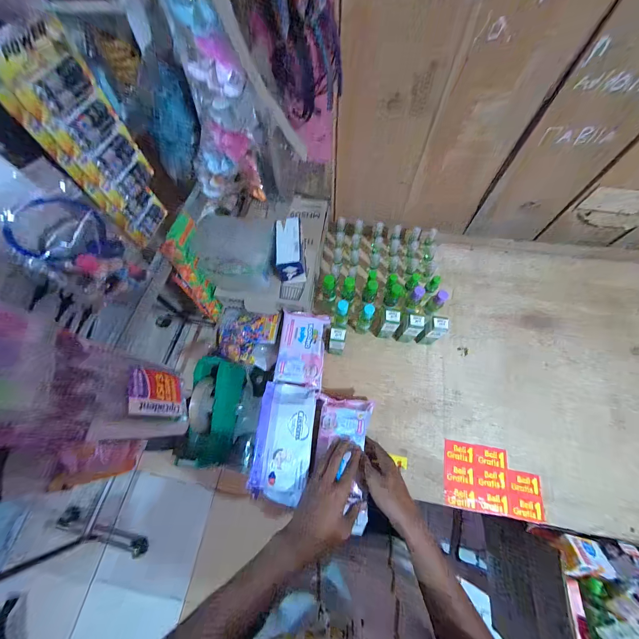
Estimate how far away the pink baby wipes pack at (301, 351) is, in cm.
56.8
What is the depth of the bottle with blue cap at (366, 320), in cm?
59.4
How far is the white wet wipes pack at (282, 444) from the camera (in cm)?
48.0
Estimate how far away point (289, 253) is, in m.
0.545
